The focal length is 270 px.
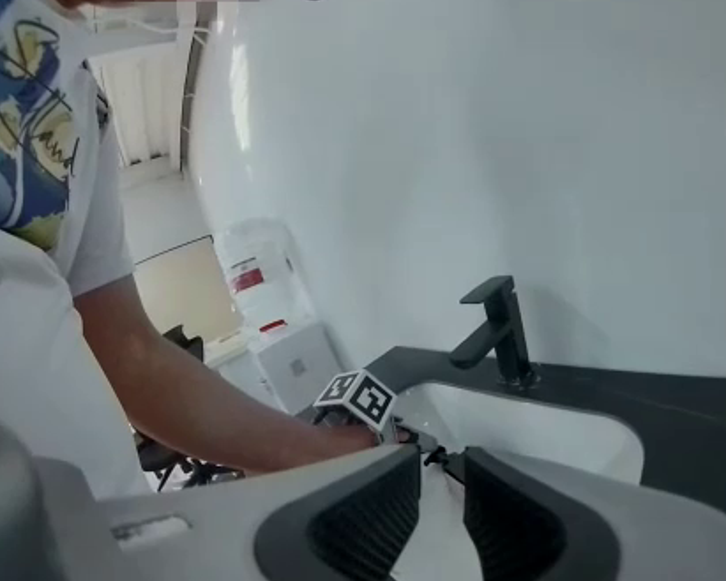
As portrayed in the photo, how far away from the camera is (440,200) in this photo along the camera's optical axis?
1.507 feet

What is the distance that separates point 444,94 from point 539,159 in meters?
0.198

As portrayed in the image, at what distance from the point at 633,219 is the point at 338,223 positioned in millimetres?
672

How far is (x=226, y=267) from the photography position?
1.028m

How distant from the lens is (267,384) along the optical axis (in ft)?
3.368

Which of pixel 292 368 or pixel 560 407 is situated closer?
pixel 560 407

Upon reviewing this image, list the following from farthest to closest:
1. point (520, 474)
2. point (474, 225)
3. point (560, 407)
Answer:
point (474, 225) > point (560, 407) > point (520, 474)

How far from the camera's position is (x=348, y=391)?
33.9 cm

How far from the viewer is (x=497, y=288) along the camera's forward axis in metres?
0.334

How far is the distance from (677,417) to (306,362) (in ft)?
3.566

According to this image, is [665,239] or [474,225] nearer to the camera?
[665,239]

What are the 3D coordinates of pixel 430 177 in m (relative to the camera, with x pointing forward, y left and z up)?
(0.460, -0.113, 0.208)

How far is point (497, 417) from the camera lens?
377 mm

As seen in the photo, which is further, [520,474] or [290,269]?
[290,269]

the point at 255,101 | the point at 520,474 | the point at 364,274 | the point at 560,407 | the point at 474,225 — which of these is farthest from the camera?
the point at 255,101

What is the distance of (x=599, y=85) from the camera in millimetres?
196

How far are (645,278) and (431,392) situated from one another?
434 mm

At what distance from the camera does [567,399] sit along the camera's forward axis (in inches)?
11.27

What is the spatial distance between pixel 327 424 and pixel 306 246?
730 mm

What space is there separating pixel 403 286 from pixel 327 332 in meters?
0.562

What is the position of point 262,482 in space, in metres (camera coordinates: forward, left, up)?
(0.073, 0.035, -0.058)

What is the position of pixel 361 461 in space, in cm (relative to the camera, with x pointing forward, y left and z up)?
(8.7, 0.3, -6.1)

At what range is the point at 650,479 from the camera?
0.417ft
